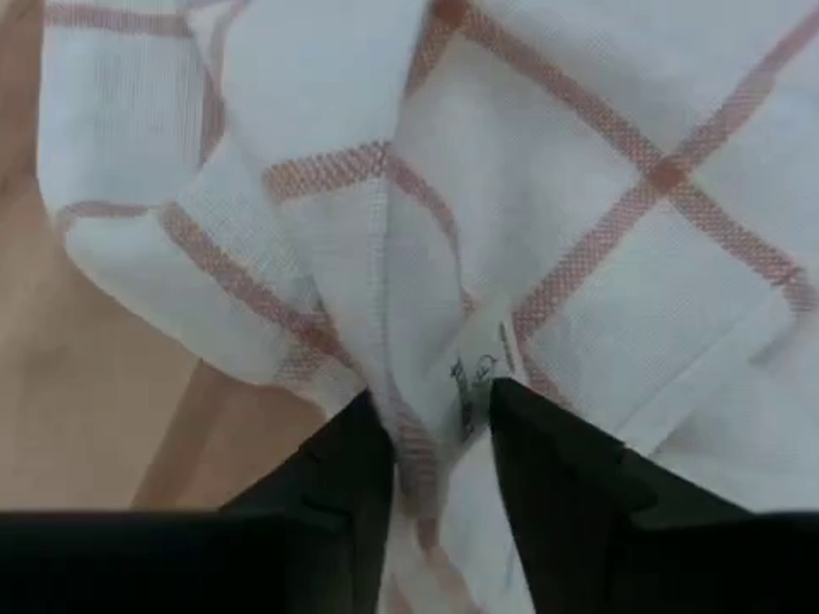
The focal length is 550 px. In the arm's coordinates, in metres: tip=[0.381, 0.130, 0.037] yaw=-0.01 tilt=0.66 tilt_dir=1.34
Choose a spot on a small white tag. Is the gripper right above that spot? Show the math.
Small white tag: at (471, 391)
Spot straight below the gripper: (449, 410)
Error right in the image ≈ 0.004 m
Error up in the image ≈ 0.004 m
Image right, in the arm's axes = (cos(yaw), sin(yaw)) = (cos(-0.01), sin(-0.01)) = (1.000, -0.010)
Image up, in the arm's axes = (-sin(yaw), cos(yaw)) = (0.010, 1.000)
Move = error right × image right + error up × image up = 0.004 × (1.000, -0.010) + 0.004 × (0.010, 1.000) = (0.004, 0.004) m
Target = tip + move = (0.381, 0.130) + (0.004, 0.004) = (0.385, 0.134) m
Length of the move = √(0.004² + 0.004²) = 0.006 m
Lined up (within 0.02 m)? 0.006 < 0.02, so yes
